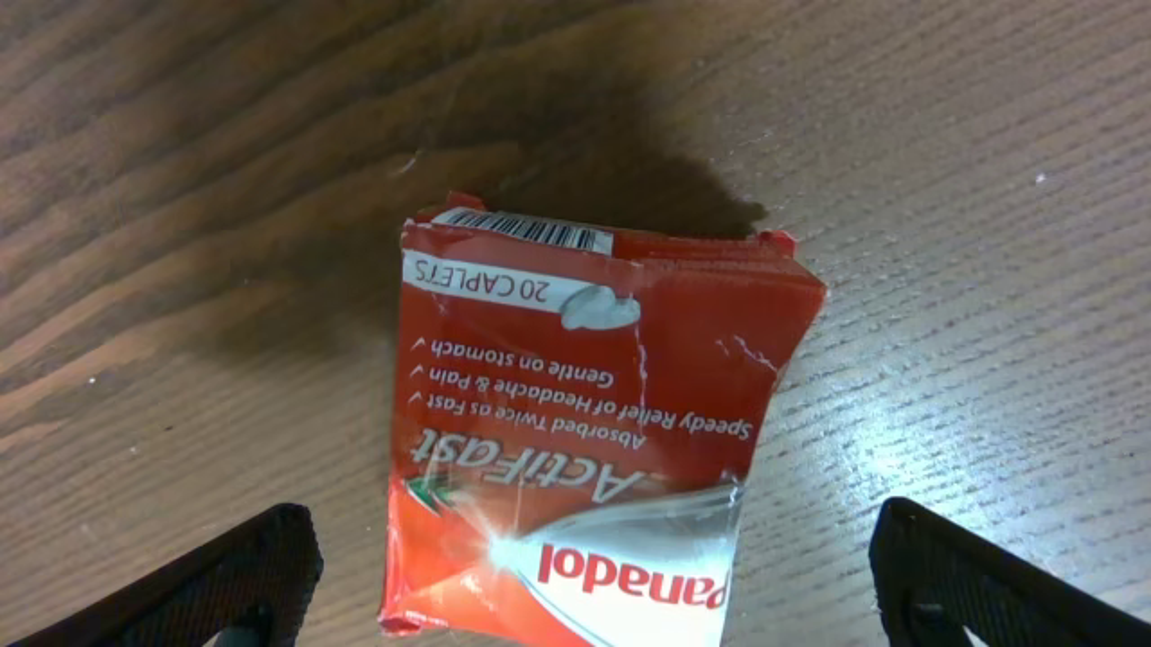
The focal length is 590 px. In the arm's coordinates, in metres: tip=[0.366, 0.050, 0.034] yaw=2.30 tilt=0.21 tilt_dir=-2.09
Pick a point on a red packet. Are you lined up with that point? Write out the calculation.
Red packet: at (601, 340)
Spot straight below the gripper: (577, 505)
Offset right in the picture ≈ 0.004 m
Offset up in the picture ≈ 0.030 m
Picture right, in the arm's axes = (cos(yaw), sin(yaw)) = (cos(2.30), sin(2.30)) = (-0.666, 0.746)
Picture up, in the arm's axes = (-sin(yaw), cos(yaw)) = (-0.746, -0.666)
Move = offset right × picture right + offset up × picture up = 0.004 × (-0.666, 0.746) + 0.030 × (-0.746, -0.666) = (-0.025, -0.017) m
Target = tip + move = (0.366, 0.050) + (-0.025, -0.017) = (0.341, 0.033) m
Length of the move = √((-0.025)² + (-0.017)²) = 0.030 m
Lined up (within 0.02 m)? 0.030 ≥ 0.02, so no
